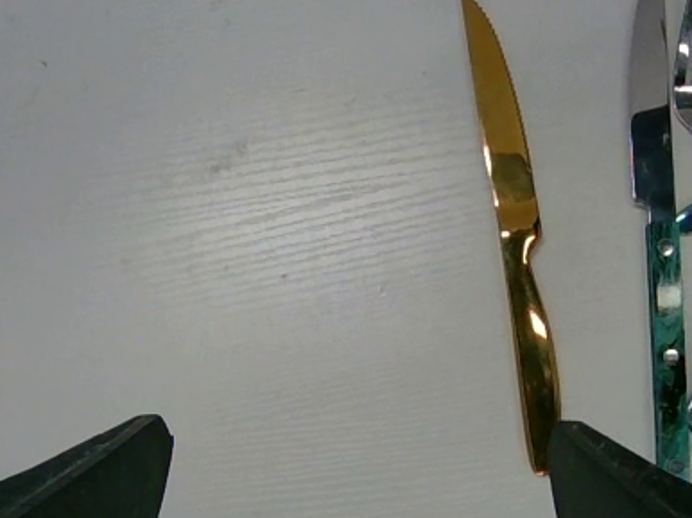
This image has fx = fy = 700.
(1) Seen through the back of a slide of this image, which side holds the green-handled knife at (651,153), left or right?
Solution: Left.
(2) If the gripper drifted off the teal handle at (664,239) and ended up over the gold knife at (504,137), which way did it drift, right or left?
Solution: Left.
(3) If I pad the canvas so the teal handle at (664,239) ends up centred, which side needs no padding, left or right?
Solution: Left.
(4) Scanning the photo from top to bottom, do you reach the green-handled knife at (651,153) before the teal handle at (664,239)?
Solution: Yes.
